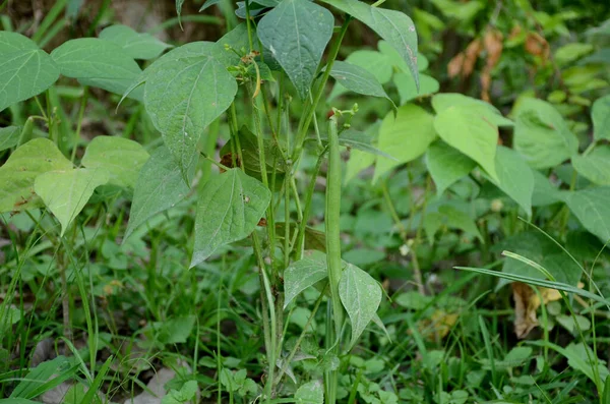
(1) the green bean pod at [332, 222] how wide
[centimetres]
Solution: 0.9 cm.
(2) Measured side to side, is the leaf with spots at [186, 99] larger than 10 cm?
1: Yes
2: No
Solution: 2
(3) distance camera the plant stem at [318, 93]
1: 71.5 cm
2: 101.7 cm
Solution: 1
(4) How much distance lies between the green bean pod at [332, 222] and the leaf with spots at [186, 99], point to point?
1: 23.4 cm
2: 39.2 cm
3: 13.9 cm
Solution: 3
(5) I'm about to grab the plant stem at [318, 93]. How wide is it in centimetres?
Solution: 0.5 cm.
